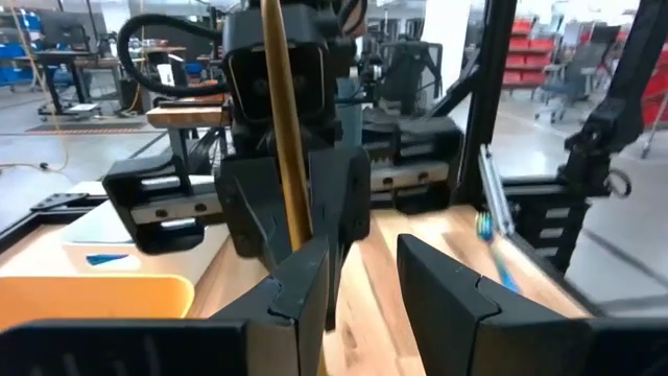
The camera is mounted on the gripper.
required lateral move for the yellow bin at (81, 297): left
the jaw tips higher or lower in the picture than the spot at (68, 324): higher
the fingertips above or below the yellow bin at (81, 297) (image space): above
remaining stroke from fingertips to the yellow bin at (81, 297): 6.0 inches
